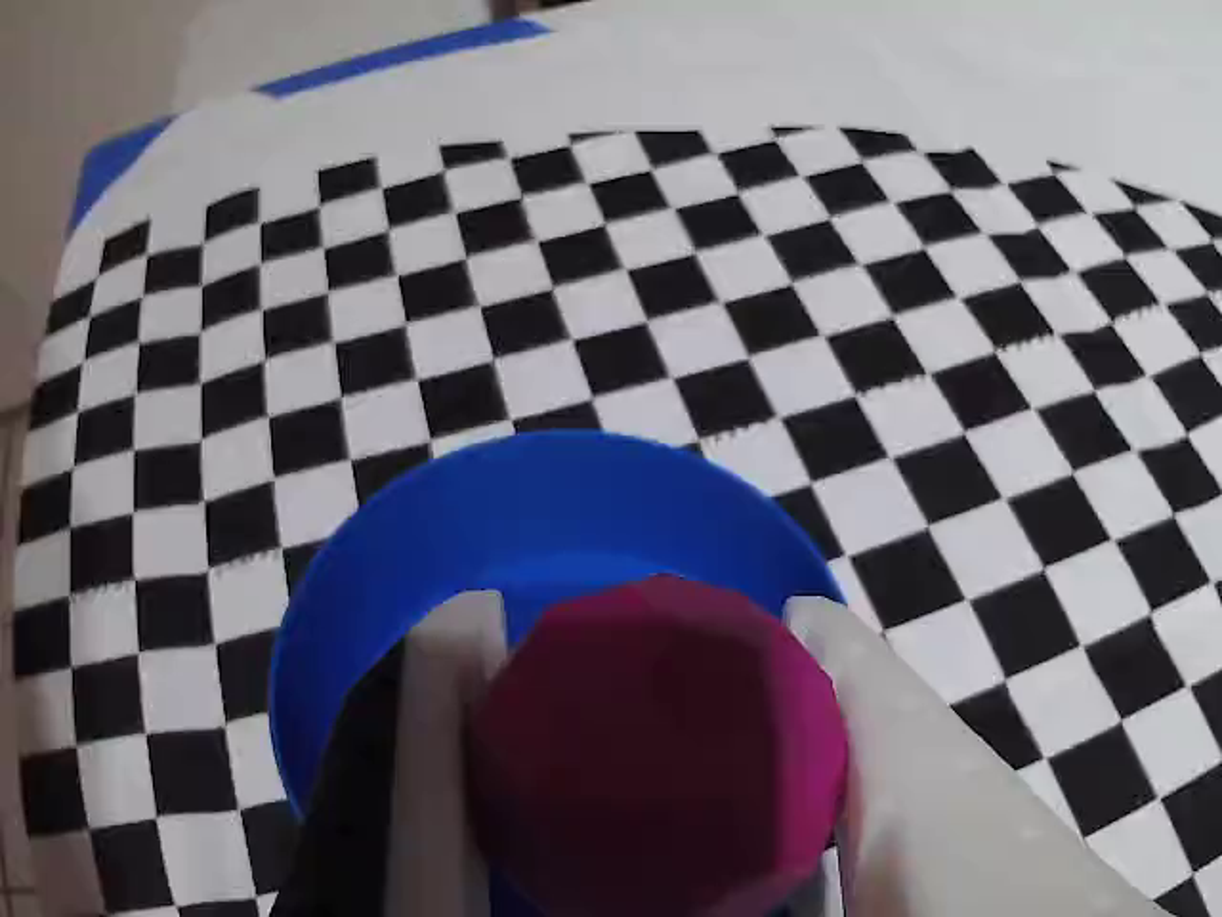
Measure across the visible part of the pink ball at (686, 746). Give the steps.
True size ≈ 3.4 cm
Edge pixels: (468, 746), (846, 746)
Apparent size = 846 - 468 = 378 px
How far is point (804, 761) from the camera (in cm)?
8.4
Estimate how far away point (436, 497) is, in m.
0.203
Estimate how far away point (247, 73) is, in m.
0.775
